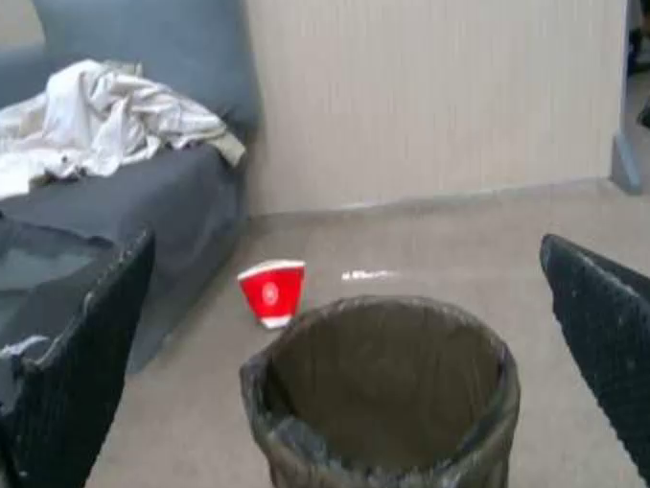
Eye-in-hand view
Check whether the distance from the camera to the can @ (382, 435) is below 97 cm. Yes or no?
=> yes
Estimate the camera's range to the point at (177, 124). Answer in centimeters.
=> ~126.3 cm
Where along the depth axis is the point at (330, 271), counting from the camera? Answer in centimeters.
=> ~125.3 cm
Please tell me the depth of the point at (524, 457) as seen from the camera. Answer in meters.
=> ~0.692 m
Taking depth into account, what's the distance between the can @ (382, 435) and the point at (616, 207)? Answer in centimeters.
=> ~107.5 cm
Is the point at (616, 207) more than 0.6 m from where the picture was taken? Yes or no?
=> yes
